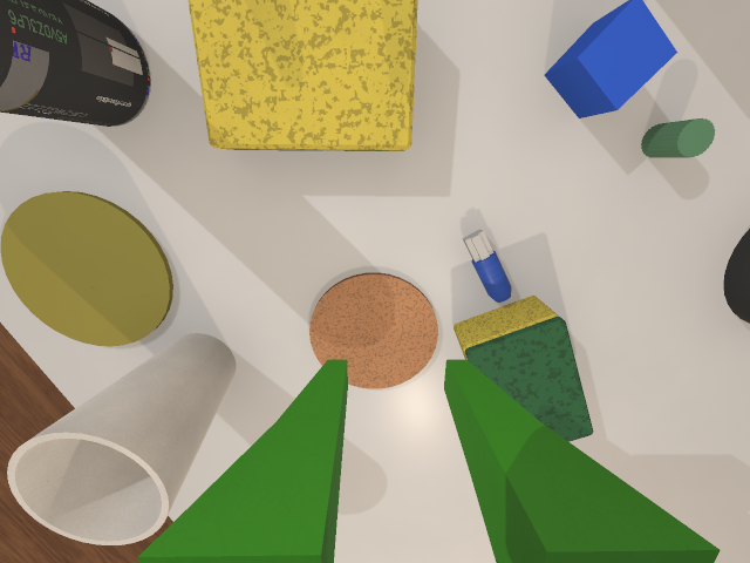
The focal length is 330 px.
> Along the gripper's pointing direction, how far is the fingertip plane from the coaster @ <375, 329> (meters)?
roughly 0.101 m
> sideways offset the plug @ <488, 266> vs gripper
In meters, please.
right: 0.060 m
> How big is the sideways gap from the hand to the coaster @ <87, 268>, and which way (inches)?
left: 7.2 in
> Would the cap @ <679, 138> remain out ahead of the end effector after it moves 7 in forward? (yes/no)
no
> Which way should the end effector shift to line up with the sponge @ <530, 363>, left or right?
right
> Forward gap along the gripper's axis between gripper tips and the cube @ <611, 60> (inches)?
roughly 2.7 in
